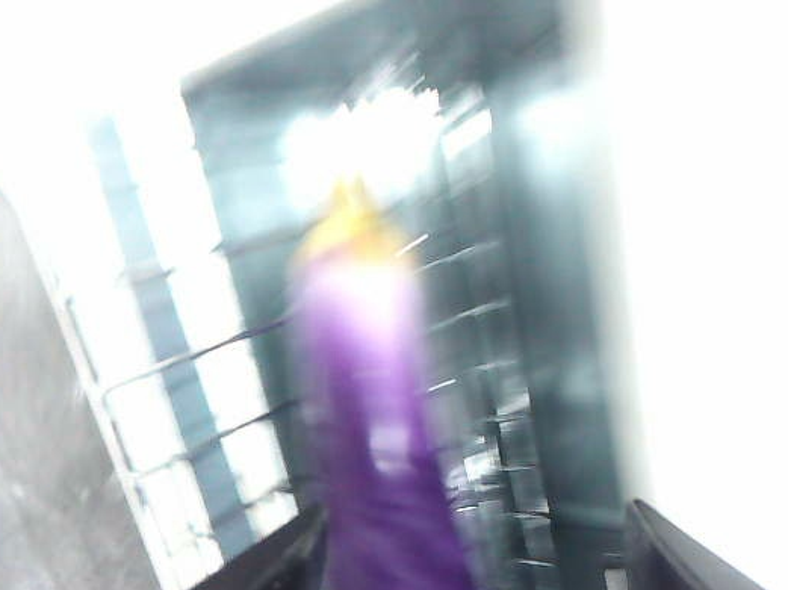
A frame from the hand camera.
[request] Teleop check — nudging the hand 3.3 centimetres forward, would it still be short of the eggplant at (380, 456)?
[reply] Yes.
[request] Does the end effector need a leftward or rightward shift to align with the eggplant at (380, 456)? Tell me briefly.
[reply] To reach the eggplant at (380, 456), the hand has to go left.
